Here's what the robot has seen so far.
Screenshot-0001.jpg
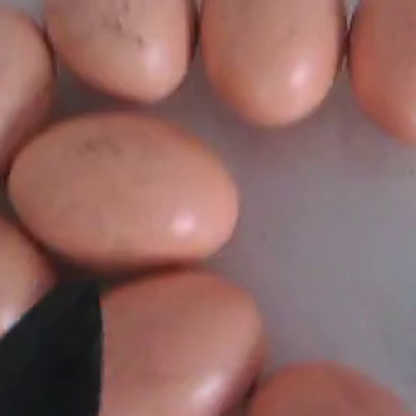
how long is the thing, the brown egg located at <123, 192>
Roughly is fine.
I'd guess 6 cm.

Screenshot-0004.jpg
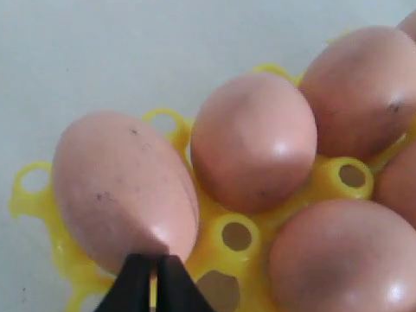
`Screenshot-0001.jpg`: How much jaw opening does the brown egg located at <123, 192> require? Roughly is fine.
roughly 4 cm

